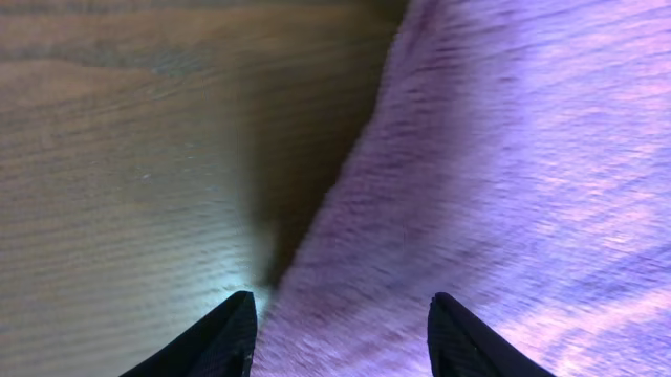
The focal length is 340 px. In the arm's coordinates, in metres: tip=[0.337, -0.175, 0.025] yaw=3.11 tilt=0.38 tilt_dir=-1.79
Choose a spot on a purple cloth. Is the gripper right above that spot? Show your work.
Purple cloth: pixel (497, 205)
Going straight down, the gripper lands at: (329, 268)
Offset right in the image ≈ 0.065 m
Offset up in the image ≈ 0.025 m
Image right, in the arm's axes = (cos(yaw), sin(yaw)) = (cos(3.11), sin(3.11)) = (-1.000, 0.032)
Image up, in the arm's axes = (-sin(yaw), cos(yaw)) = (-0.032, -1.000)
Move = offset right · image right + offset up · image up = 0.065 · (-1.000, 0.032) + 0.025 · (-0.032, -1.000) = (-0.066, -0.023) m
Target = tip + move = (0.337, -0.175) + (-0.066, -0.023) = (0.271, -0.198) m
Distance to move = √((-0.066)² + (-0.023)²) = 0.070 m
Lined up (within 0.02 m)? 0.070 ≥ 0.02, so no
